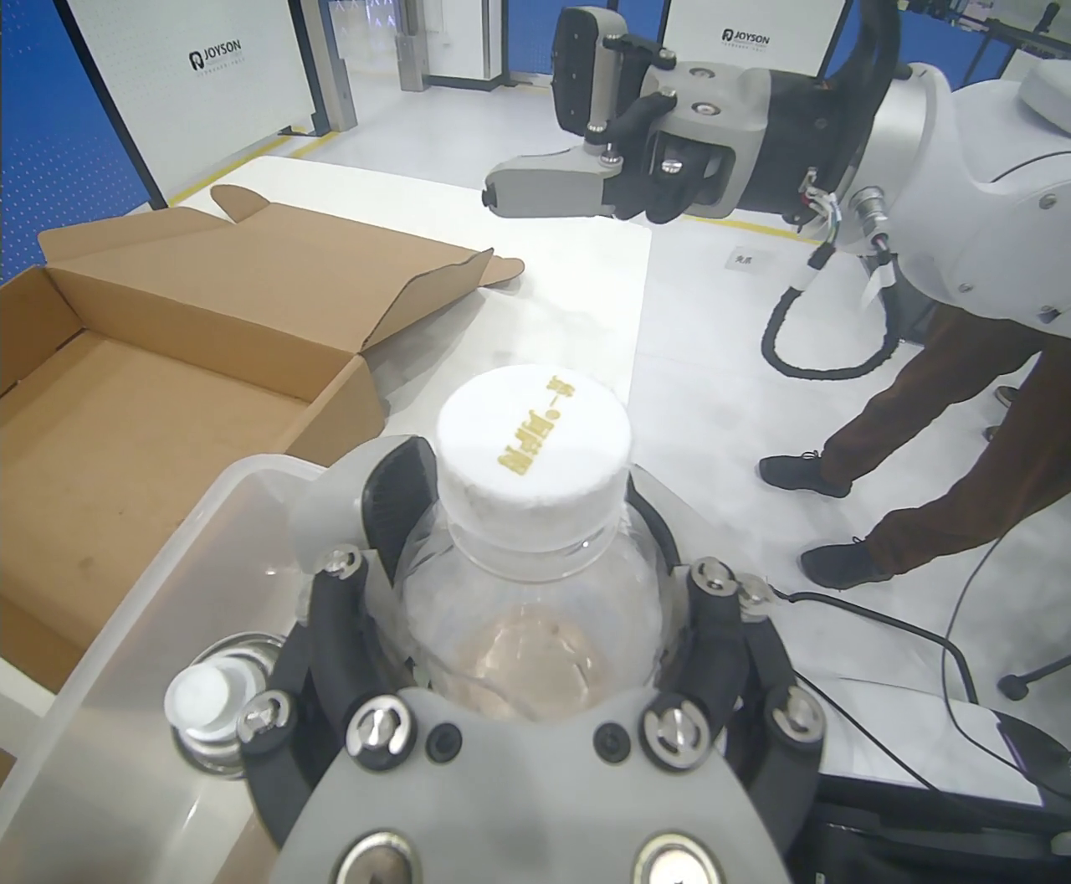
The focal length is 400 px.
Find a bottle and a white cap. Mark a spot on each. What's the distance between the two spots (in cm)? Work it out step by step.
Bottle: pixel (533, 599), depth ≈ 8.9 cm
White cap: pixel (533, 446), depth ≈ 7.8 cm
Gap in the image plane ≈ 3.4 cm
Depth gap = 8.9 − 7.8 = 1.1 cm
Total distance = √(gap in the image plane² + depth gap²) = √(3.4² + 1.1²) = 3.6 cm
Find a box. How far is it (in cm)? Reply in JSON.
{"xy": [172, 345], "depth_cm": 31.5}
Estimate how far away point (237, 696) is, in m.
0.113
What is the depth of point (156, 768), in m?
0.163
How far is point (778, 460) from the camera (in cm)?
114.0
